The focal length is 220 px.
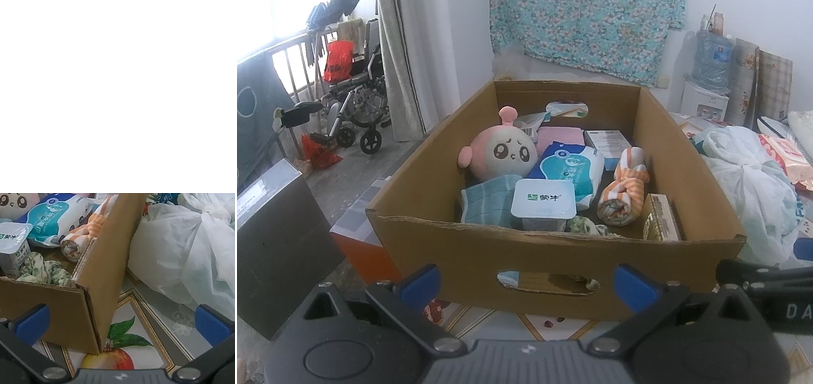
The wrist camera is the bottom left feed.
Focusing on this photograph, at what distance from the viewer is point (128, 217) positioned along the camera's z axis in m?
0.260

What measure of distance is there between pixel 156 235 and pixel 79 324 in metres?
0.138

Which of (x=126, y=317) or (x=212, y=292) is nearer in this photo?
(x=212, y=292)

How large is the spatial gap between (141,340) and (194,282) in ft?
0.291

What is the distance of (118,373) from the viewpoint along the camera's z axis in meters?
0.061

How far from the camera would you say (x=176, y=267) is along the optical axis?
0.829 feet

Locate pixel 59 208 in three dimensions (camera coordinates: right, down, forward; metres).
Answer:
(-0.096, -0.127, 0.348)

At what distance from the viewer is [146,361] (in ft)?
0.807

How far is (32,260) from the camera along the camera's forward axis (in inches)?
11.42

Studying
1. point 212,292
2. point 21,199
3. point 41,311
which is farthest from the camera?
point 21,199

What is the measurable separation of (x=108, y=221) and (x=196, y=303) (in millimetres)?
142

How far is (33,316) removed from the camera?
0.112 metres

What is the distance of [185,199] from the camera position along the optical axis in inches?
11.41

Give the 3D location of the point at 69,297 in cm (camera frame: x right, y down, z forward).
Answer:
(-3.4, 0.7, 16.5)

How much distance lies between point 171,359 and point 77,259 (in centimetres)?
18.5

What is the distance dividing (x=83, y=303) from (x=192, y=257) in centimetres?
13.7

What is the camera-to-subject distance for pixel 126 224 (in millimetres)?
253

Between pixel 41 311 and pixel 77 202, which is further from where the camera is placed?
pixel 77 202

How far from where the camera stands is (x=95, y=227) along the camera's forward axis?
315mm

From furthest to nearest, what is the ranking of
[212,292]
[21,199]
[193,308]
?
[21,199], [193,308], [212,292]

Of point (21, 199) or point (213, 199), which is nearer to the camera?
point (213, 199)

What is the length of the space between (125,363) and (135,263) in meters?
0.124

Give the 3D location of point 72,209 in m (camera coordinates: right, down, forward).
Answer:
(-0.073, -0.124, 0.348)
